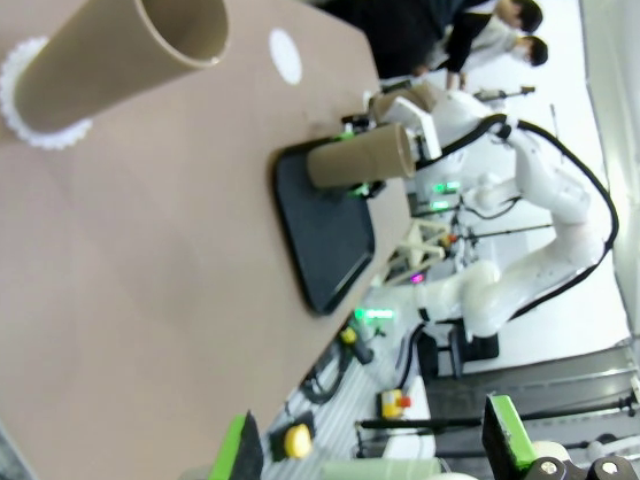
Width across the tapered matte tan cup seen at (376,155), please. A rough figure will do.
7 cm

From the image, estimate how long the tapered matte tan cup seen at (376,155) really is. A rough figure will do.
17 cm

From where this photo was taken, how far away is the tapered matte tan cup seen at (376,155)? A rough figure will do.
61 cm

